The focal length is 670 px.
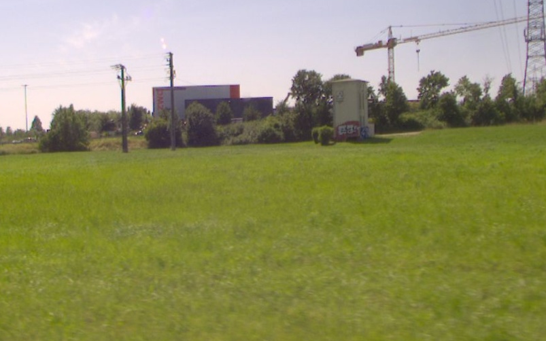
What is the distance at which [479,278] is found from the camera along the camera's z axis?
10.0 metres

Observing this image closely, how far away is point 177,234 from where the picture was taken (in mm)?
13816

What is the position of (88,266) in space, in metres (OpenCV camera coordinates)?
(-2.93, 1.47, 10.37)

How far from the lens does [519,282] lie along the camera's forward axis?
9747 millimetres

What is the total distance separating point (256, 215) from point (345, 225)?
103 inches

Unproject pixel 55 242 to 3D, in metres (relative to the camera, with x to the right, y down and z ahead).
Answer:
(-4.33, 1.37, 12.91)

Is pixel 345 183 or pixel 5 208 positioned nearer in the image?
pixel 5 208

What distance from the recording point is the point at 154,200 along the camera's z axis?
22.0 meters

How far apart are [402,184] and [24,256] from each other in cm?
1843

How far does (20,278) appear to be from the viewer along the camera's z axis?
941 cm

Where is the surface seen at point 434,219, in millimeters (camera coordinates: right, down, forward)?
(3753, 1105, 16436)

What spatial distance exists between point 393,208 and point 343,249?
7.49 metres

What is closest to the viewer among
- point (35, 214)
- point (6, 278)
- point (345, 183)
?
point (6, 278)

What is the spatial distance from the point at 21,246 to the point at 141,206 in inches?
326

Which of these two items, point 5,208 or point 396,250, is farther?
point 5,208

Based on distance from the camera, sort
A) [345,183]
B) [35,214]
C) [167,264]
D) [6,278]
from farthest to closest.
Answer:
[345,183] → [35,214] → [167,264] → [6,278]

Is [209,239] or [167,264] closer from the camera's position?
[167,264]

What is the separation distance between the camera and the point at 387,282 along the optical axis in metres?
9.65

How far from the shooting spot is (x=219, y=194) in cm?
2495

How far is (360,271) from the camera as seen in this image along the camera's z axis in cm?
1047

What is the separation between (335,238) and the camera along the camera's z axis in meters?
13.3

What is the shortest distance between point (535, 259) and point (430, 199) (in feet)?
34.9

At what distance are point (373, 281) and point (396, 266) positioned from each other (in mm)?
1123
